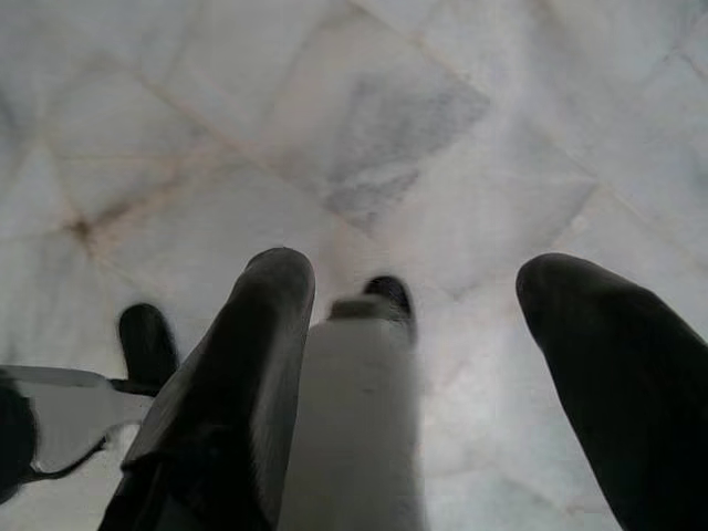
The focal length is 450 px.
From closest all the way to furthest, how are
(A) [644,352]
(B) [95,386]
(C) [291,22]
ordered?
(A) [644,352]
(B) [95,386]
(C) [291,22]

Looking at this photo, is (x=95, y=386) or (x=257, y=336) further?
(x=95, y=386)

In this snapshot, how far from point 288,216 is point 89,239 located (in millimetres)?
284

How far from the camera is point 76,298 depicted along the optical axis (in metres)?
0.631

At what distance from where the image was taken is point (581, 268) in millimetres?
85

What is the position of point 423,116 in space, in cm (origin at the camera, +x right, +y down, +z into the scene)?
(9.5, -20.5, 62.3)

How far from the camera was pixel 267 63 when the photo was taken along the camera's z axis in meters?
0.622

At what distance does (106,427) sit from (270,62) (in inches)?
19.44

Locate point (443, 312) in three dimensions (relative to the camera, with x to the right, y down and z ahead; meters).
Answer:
(0.123, 0.069, 0.625)

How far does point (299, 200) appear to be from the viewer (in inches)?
24.62

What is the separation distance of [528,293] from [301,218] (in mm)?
545

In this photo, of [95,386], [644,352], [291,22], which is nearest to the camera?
[644,352]

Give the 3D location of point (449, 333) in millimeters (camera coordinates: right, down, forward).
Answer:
(132, 99, 626)

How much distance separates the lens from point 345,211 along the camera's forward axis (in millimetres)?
625

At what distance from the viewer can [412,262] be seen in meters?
0.625

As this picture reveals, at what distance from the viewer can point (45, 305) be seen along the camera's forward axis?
0.631 m

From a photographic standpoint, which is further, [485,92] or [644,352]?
[485,92]

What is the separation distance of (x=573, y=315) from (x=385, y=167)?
1.844 ft

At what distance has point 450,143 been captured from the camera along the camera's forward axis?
2.047 ft

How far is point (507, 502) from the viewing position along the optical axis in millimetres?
631

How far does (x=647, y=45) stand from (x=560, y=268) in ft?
2.362

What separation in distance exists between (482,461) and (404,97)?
523 mm

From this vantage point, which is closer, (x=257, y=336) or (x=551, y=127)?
(x=257, y=336)
